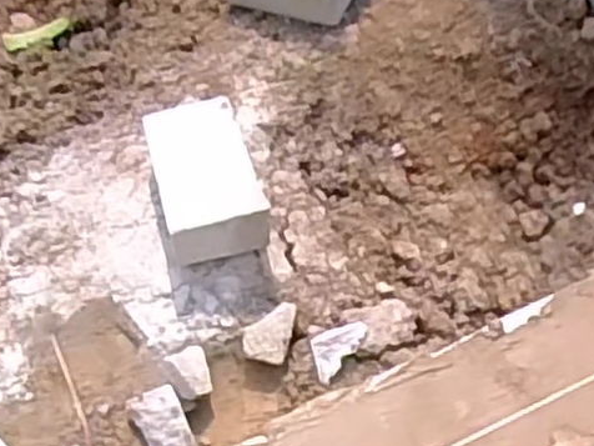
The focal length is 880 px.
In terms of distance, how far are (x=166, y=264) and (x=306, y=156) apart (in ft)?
0.849

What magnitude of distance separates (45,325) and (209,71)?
432mm

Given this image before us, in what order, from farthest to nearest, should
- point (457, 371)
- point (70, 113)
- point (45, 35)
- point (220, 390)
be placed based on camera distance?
point (45, 35)
point (70, 113)
point (220, 390)
point (457, 371)

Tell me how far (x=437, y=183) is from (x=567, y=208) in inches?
7.51

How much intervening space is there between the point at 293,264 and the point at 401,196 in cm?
24.9

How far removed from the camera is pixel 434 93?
1285 millimetres

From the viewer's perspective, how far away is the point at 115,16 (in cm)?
136.6

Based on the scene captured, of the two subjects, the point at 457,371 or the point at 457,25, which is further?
the point at 457,25

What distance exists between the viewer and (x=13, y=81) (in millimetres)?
1324

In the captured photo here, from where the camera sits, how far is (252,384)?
39.97 inches

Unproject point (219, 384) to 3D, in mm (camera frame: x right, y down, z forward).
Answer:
(-89, 184, 997)

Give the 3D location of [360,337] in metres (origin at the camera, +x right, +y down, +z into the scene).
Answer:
(0.072, 0.132, 1.009)

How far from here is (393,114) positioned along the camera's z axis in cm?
126.6

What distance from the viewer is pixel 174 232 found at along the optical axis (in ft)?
3.230

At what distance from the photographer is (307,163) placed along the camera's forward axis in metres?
1.173

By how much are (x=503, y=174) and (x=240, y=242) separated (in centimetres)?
44.5

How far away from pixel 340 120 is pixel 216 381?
42.8 centimetres

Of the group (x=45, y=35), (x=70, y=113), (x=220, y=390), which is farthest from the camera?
(x=45, y=35)

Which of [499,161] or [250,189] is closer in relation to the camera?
[250,189]

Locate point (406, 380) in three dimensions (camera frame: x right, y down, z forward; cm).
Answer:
(6.6, 9.5, 52.9)

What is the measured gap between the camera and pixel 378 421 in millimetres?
517

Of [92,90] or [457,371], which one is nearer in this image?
[457,371]

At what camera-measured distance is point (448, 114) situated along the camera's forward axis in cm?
128.8
